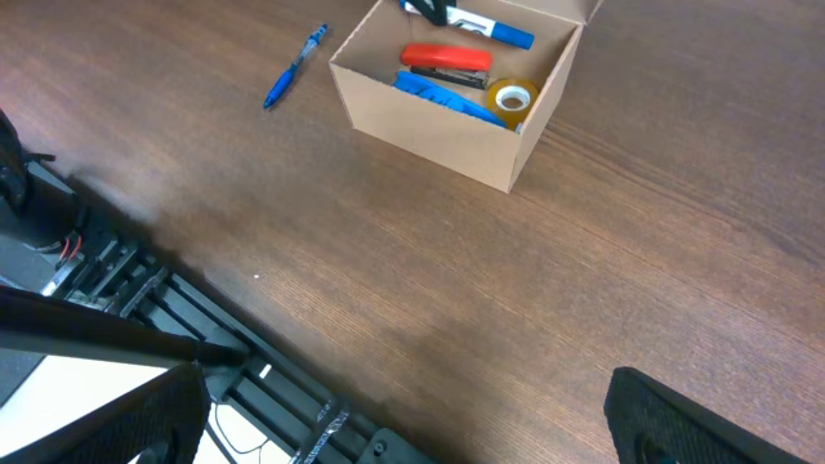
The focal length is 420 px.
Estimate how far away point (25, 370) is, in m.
0.419
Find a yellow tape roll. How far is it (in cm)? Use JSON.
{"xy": [511, 94], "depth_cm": 45.8}
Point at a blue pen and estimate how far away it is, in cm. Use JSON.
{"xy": [279, 89], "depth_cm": 50.5}
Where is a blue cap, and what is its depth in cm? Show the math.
Pixel: (505, 34)
Edges: (493, 29), (531, 43)
Size in pixels = √((531 − 493)² + (43 − 29)²) = 40 px
Actual size ≈ 4.0 cm
Depth = focal length × actual size / size in pixels = 420 × 4.0 / 40 = 42.0 cm
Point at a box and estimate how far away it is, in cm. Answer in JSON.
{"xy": [482, 150], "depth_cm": 37.9}
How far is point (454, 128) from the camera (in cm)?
37.2
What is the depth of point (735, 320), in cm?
35.5
